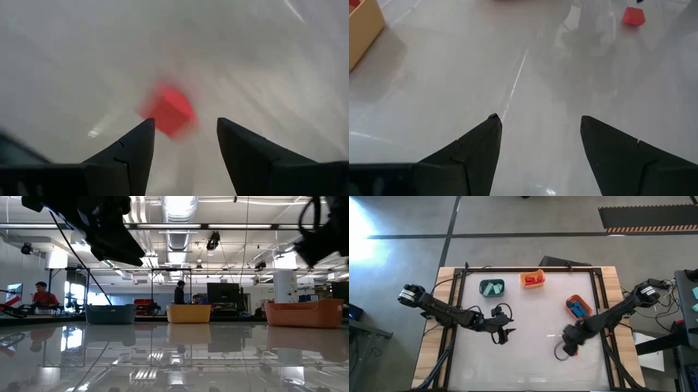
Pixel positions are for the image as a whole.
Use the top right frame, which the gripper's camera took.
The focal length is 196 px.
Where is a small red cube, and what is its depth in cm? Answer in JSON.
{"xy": [633, 17], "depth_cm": 36.1}
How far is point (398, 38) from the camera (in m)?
0.323
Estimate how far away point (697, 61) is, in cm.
33.2
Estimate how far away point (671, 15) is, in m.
0.406
